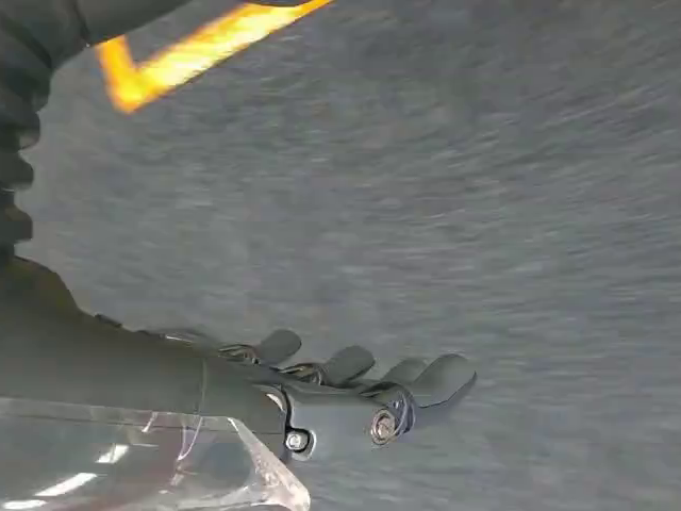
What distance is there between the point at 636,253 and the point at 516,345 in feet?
0.728

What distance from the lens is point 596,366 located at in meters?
0.714

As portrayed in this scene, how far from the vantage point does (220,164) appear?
83.7 centimetres

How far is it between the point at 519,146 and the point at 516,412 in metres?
0.434

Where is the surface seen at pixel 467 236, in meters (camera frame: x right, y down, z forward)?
(0.202, -0.030, 0.734)

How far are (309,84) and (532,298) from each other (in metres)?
0.498

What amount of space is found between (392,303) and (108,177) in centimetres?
61.6

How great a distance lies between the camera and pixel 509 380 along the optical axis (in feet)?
2.494

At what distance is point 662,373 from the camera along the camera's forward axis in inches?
27.05

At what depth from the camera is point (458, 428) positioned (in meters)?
0.805

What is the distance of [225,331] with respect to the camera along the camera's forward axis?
909mm

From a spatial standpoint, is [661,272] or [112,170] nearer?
[661,272]

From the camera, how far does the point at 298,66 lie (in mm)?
757

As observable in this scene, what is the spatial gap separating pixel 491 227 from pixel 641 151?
0.738ft

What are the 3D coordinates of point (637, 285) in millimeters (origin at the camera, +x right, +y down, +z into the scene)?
(437, 45, 674)

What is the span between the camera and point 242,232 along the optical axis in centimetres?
85.4

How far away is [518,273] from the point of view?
721mm

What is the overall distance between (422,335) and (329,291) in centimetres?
18.1

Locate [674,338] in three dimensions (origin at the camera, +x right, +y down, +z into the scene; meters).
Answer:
(0.491, 0.122, 0.673)
